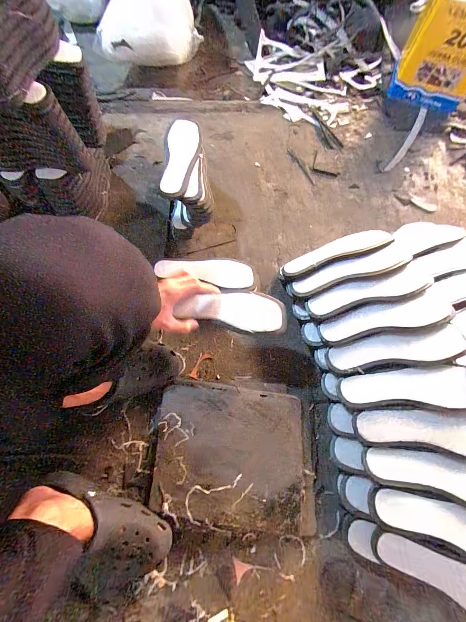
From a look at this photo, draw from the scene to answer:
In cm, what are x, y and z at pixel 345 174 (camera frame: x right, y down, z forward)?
(35.0, -42.3, 83.9)

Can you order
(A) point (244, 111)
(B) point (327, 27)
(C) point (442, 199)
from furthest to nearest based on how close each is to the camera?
(B) point (327, 27) > (A) point (244, 111) > (C) point (442, 199)

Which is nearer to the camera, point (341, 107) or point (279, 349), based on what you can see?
point (279, 349)

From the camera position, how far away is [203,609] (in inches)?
18.53

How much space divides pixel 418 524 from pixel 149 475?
473mm

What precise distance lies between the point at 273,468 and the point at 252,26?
6.058 ft

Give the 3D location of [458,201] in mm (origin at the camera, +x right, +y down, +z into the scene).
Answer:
(683, -331, 819)

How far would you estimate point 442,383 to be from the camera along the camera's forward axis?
498 mm

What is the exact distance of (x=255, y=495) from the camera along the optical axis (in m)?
0.500

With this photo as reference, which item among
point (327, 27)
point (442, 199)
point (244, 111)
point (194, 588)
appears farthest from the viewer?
point (327, 27)

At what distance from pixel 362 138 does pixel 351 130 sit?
5.4 centimetres

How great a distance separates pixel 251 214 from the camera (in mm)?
843

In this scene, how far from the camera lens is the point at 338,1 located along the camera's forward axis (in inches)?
44.17

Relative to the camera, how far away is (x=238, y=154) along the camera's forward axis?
907 mm

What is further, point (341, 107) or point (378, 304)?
point (341, 107)

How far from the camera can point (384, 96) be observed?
95.5 centimetres

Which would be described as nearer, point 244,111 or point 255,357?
point 255,357

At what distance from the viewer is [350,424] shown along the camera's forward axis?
52.4 cm

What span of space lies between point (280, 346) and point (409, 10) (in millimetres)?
1613

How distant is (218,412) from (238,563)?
0.264 m

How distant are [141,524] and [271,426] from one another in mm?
285

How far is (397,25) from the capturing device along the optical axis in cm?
121.6

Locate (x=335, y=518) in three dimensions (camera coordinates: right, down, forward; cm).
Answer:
(19.1, 38.8, 50.4)
